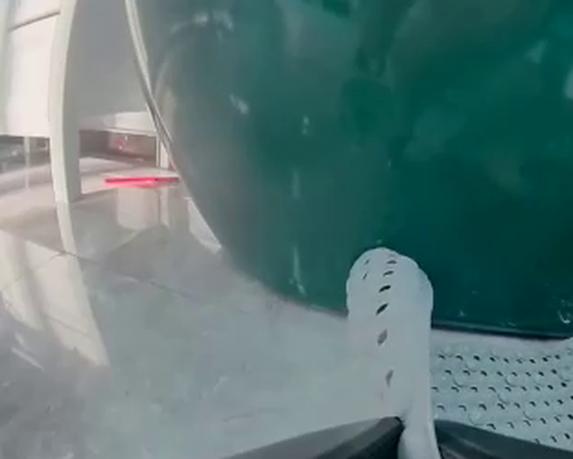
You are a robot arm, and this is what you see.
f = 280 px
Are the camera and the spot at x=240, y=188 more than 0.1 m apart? yes
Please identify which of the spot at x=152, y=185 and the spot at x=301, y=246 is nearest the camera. The nearer one is the spot at x=301, y=246.
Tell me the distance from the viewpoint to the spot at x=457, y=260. The spot at x=457, y=260 sits about 0.293 m away.
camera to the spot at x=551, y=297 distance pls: That's 0.285 m.
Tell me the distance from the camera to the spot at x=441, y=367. 0.283 m or so.
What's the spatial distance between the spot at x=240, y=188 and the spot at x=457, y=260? Looks like 0.275 m.
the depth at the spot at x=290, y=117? Its depth is about 0.271 m.
